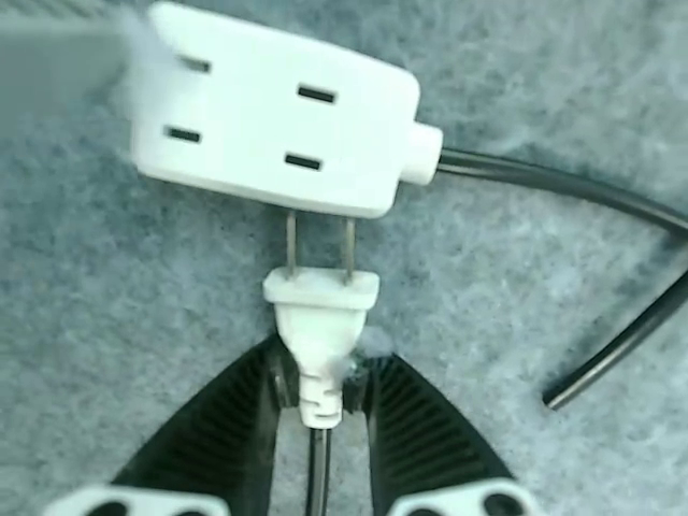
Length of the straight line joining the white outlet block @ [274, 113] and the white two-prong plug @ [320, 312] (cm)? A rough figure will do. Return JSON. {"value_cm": 4}
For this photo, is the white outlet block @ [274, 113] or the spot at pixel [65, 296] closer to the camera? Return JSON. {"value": "white outlet block @ [274, 113]"}
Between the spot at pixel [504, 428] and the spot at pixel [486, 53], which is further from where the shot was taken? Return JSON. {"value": "spot at pixel [504, 428]"}
